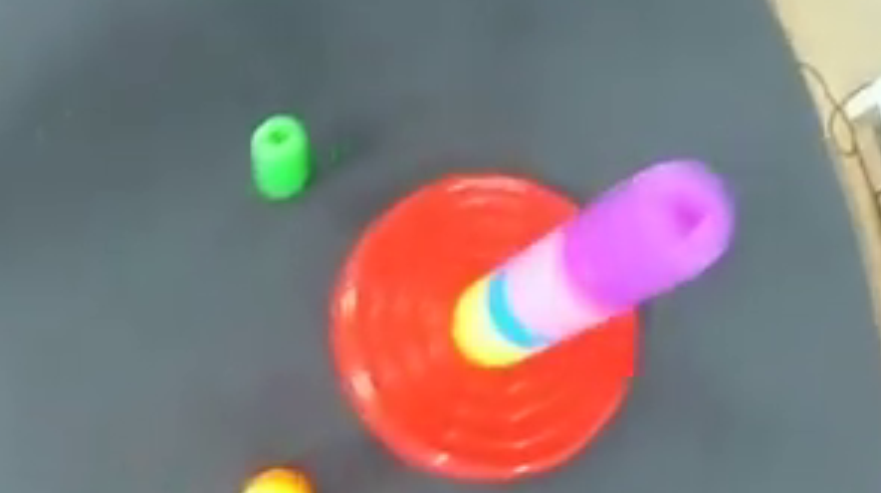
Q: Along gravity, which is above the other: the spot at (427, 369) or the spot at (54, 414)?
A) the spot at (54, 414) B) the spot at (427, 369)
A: B
